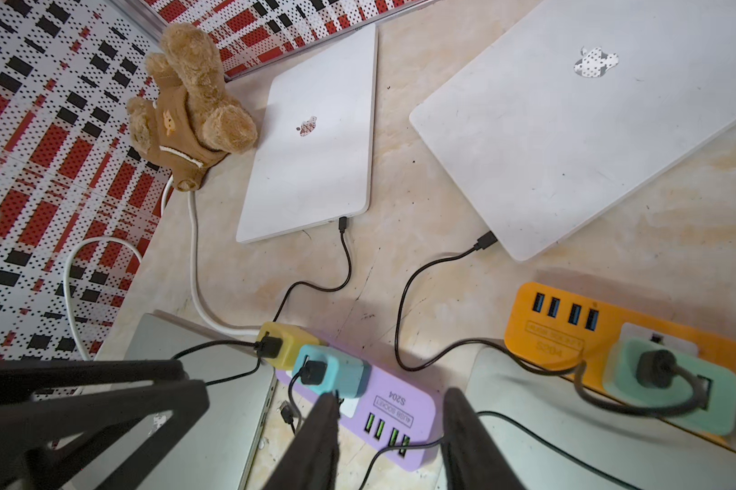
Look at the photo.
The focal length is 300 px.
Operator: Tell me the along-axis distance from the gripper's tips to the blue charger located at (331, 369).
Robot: 92 mm
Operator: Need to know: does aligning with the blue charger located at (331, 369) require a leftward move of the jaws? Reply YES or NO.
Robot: YES
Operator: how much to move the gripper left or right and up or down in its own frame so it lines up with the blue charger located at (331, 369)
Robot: 39 mm left; 82 mm down
